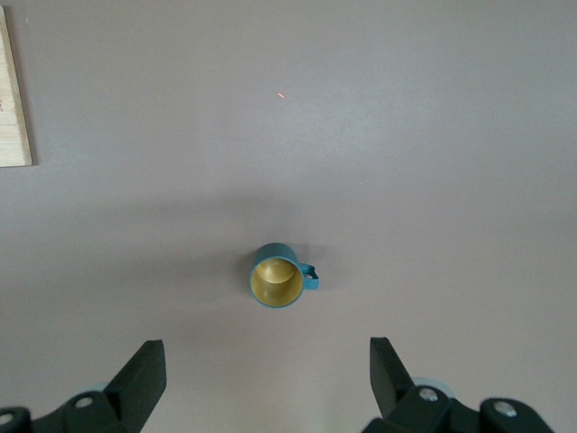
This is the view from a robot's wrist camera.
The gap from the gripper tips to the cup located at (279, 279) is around 0.442 m.
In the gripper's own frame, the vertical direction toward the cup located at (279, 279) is down.
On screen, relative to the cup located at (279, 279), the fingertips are lower.
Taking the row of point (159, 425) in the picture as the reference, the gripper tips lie above it.
